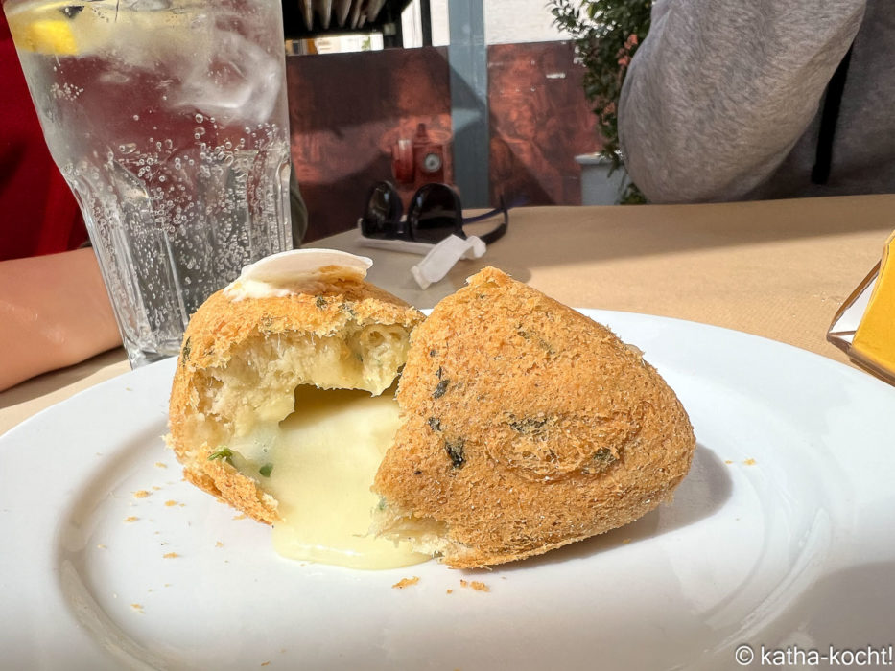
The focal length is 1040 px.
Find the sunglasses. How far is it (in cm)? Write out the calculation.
Location: (422, 215)
Endpoints: (365, 211), (508, 220)
Span in the image = √((508 − 365)² + (220 − 211)²) = 143 px
True span ≈ 12.6 cm
Depth = focal length × true span ÷ span in the image = 1040 × 12.6 ÷ 143 = 91.6 cm
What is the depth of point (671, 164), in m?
1.08
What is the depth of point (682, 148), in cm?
105.2
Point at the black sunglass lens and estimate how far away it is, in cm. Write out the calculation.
Location: (435, 214)
Endpoints: (428, 242), (442, 184)
Span in the image = √((442 − 428)² + (242 − 184)²) = 60 px
True span ≈ 5.2 cm
Depth = focal length × true span ÷ span in the image = 1040 × 5.2 ÷ 60 = 90.1 cm
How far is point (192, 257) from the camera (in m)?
0.65
